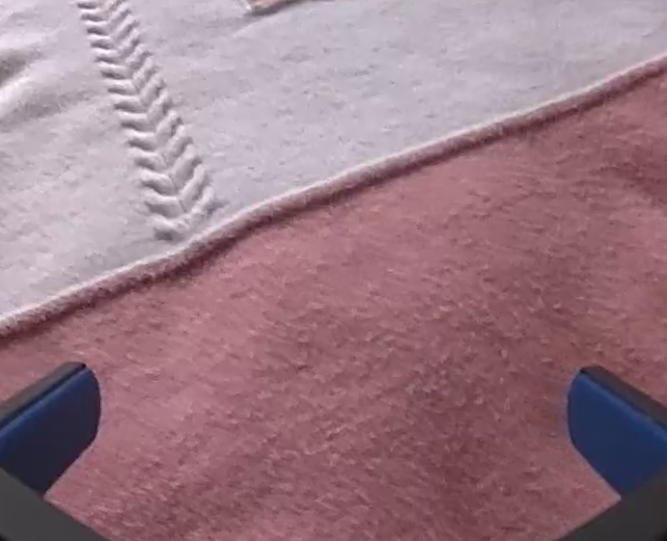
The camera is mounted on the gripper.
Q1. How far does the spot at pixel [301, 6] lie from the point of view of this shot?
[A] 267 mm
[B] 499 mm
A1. [A] 267 mm

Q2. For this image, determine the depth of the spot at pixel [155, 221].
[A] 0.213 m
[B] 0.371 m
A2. [A] 0.213 m

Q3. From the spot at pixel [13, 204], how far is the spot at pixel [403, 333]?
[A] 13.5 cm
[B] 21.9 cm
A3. [A] 13.5 cm

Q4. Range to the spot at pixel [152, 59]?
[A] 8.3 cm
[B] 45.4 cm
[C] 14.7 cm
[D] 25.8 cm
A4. [D] 25.8 cm

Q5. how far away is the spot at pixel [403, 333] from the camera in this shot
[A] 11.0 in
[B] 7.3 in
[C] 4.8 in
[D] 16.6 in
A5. [B] 7.3 in

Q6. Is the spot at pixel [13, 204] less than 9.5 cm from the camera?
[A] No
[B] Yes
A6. [A] No

